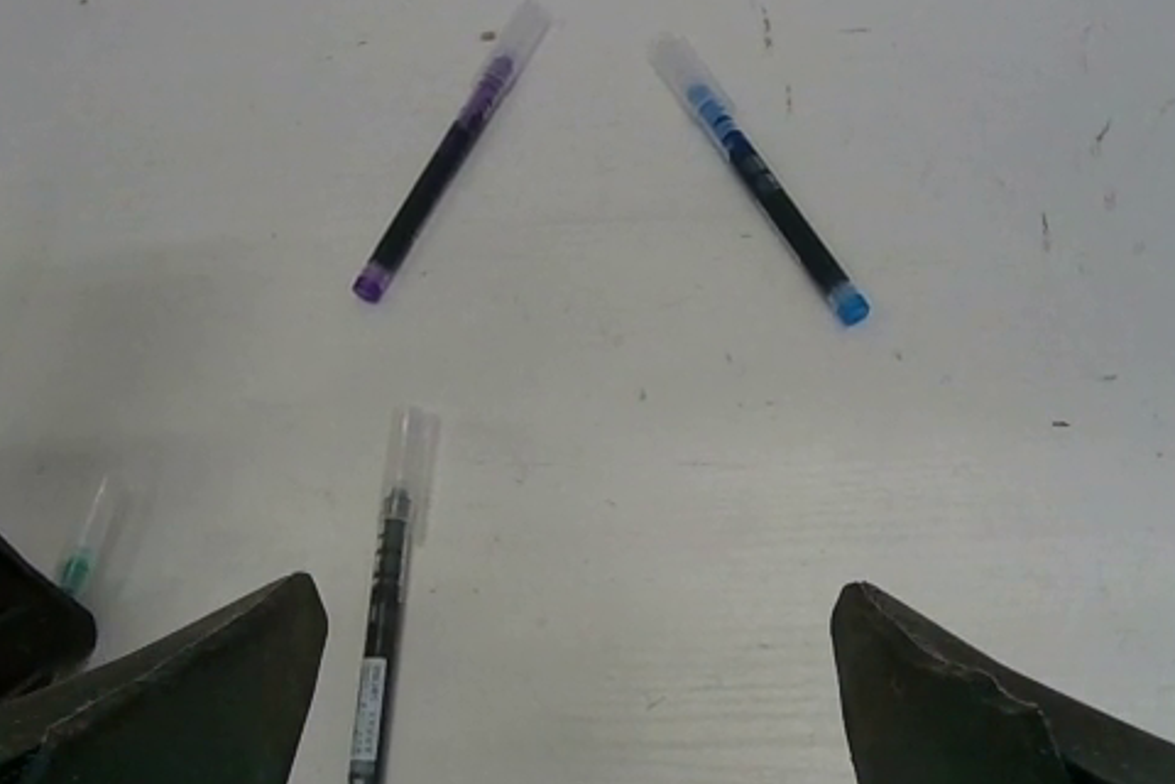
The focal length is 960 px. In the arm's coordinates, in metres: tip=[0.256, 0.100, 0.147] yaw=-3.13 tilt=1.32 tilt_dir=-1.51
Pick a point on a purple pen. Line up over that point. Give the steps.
Purple pen: at (529, 20)
Where the gripper would land: (685, 751)
Offset right in the image: about -0.054 m
Offset up in the image: about 0.288 m
Image right, in the arm's axes = (cos(yaw), sin(yaw)) = (cos(-3.13), sin(-3.13)) = (-1.000, -0.012)
Image up, in the arm's axes = (-sin(yaw), cos(yaw)) = (0.012, -1.000)
Move = offset right * image right + offset up * image up = -0.054 * (-1.000, -0.012) + 0.288 * (0.012, -1.000) = (0.057, -0.287) m
Goal = tip + move = (0.256, 0.100) + (0.057, -0.287) = (0.313, -0.187) m
Distance to move = sqrt(0.057^2 + (-0.287)^2) = 0.293 m
Already lined up (within 0.02 m)? 0.293 >= 0.02, so no
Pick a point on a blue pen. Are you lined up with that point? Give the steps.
Blue pen: at (676, 62)
Where the gripper would land: (685, 751)
Offset right in the image: about 0.005 m
Offset up in the image: about 0.254 m
Image right, in the arm's axes = (cos(yaw), sin(yaw)) = (cos(-3.13), sin(-3.13)) = (-1.000, -0.012)
Image up, in the arm's axes = (-sin(yaw), cos(yaw)) = (0.012, -1.000)
Move = offset right * image right + offset up * image up = 0.005 * (-1.000, -0.012) + 0.254 * (0.012, -1.000) = (-0.002, -0.254) m
Goal = tip + move = (0.256, 0.100) + (-0.002, -0.254) = (0.254, -0.154) m
Distance to move = sqrt((-0.002)^2 + (-0.254)^2) = 0.254 m
Lined up (within 0.02 m)? 0.254 >= 0.02, so no
